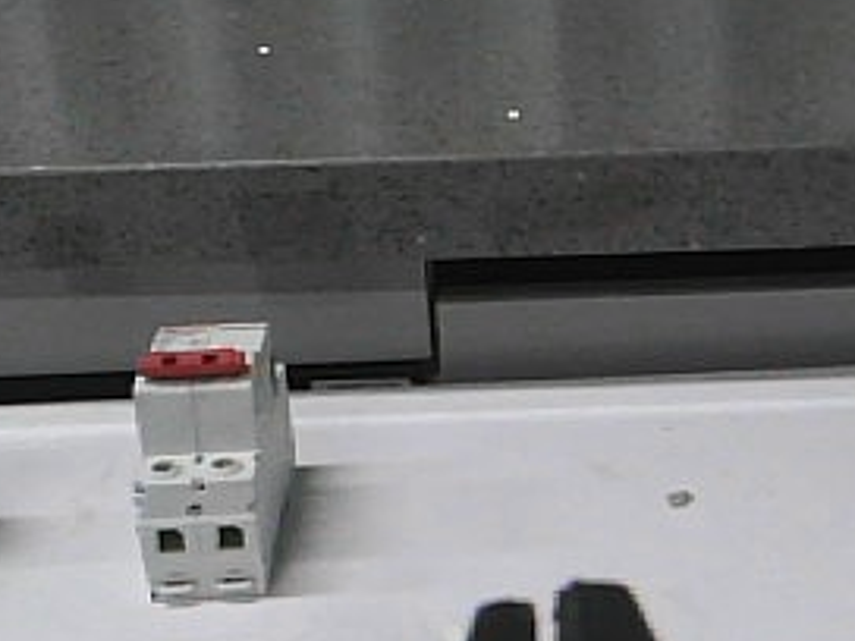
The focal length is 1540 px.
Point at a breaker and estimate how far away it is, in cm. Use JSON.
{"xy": [215, 422], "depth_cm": 46.0}
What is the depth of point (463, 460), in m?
0.542
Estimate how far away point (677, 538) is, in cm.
49.2
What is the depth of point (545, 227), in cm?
55.6
